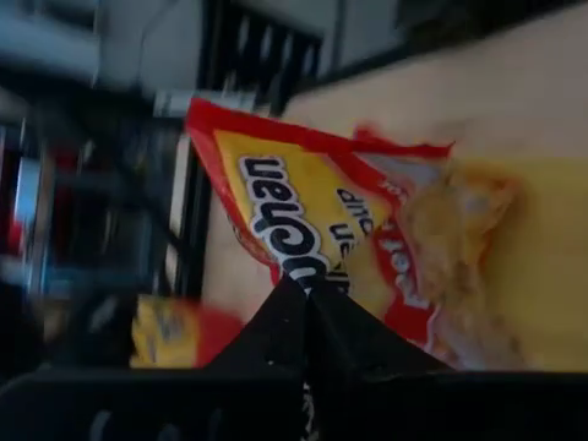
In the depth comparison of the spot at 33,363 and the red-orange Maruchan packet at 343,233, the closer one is the red-orange Maruchan packet at 343,233.
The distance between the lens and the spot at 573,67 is 25 cm.
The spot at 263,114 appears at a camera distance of 54 cm.
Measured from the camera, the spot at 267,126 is 14 cm away.
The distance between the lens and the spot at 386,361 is 6 cm.
